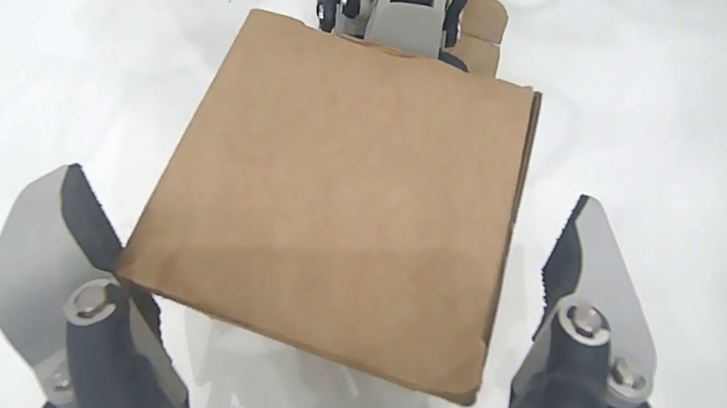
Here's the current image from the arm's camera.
1. How wide does the cardboard at x=332, y=205 measure (cm)? Roughly is fine. Return JSON.
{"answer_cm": 8}
2. What depth does the camera see the cardboard at x=332, y=205 at (cm)? Roughly is fine. Return JSON.
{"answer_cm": 10}
